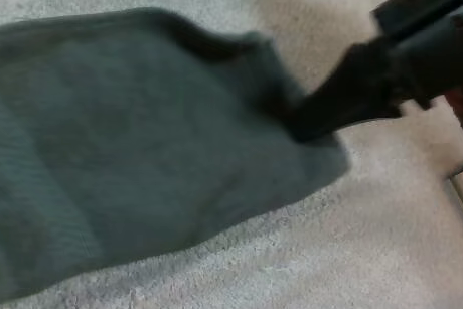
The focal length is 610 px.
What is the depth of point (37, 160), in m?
0.321
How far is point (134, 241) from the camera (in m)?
0.339
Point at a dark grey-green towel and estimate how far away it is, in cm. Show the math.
Pixel: (69, 146)
Edges: (70, 17), (141, 257)
Size in pixels = sqrt((141 - 70)^2 + (257 - 17)^2) = 250 px
True size ≈ 15.1 cm
Distance = focal length * true size / size in pixels = 610 * 15.1 / 250 = 36.8 cm
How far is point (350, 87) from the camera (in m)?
0.368
